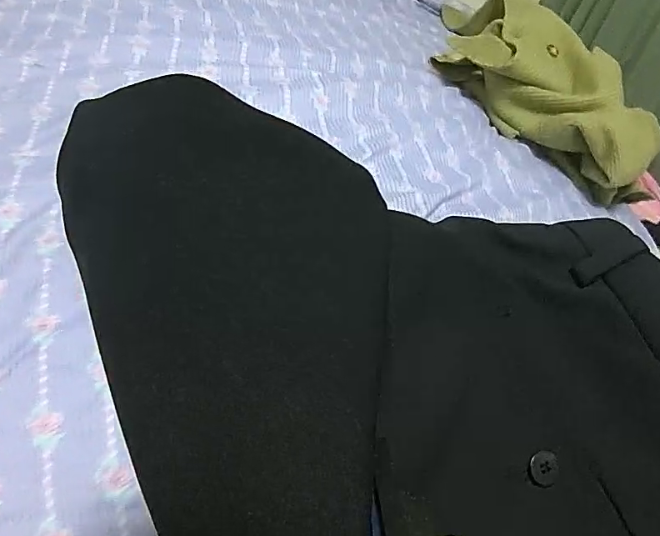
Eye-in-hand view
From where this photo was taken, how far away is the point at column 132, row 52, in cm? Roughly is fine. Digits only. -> 64
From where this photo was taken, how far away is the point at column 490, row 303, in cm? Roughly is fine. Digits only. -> 22
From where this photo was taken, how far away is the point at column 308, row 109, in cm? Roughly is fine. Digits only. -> 67
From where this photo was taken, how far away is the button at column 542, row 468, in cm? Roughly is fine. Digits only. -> 17
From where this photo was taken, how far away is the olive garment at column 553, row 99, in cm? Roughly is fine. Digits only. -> 82
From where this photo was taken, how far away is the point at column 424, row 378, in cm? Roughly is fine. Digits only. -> 20
